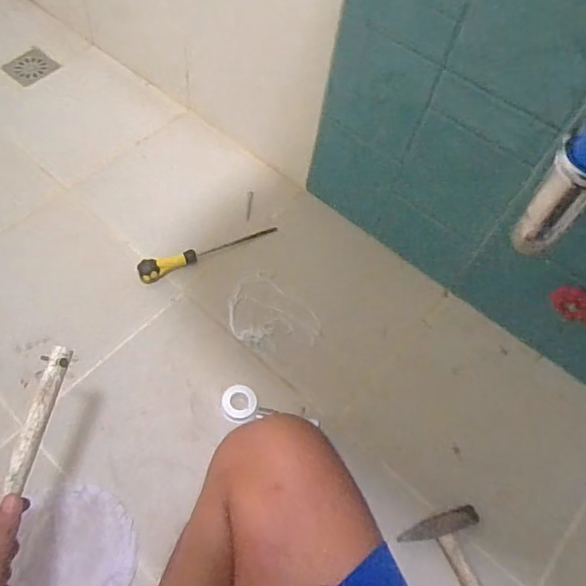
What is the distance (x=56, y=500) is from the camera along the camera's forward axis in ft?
2.21

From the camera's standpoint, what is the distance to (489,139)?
694mm

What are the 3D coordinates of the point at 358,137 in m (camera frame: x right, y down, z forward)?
(0.098, -0.239, 0.845)

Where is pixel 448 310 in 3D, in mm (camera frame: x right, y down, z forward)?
(244, 28, 898)

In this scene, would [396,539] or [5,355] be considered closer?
[396,539]

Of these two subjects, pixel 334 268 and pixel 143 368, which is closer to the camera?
pixel 143 368

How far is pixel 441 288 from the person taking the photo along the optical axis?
3.031 feet

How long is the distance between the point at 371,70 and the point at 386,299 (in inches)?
13.89

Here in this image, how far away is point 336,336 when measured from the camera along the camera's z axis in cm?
86.3

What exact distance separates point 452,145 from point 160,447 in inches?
22.16

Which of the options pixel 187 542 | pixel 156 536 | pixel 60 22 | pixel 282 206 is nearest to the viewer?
pixel 187 542

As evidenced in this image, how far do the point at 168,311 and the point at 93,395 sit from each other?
175mm

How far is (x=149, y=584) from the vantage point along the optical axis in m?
0.66

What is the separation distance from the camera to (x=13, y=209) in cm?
94.0

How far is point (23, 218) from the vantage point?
93.7 centimetres

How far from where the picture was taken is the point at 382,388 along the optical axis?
833mm

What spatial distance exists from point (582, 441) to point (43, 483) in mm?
743

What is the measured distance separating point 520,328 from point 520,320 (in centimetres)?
1.5

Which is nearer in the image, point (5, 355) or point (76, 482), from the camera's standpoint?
point (76, 482)

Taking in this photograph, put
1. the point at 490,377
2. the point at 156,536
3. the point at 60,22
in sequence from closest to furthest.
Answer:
the point at 156,536 → the point at 490,377 → the point at 60,22

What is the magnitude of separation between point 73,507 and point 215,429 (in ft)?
0.68

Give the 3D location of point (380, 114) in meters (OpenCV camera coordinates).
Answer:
(0.123, -0.254, 0.787)

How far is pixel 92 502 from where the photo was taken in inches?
26.78
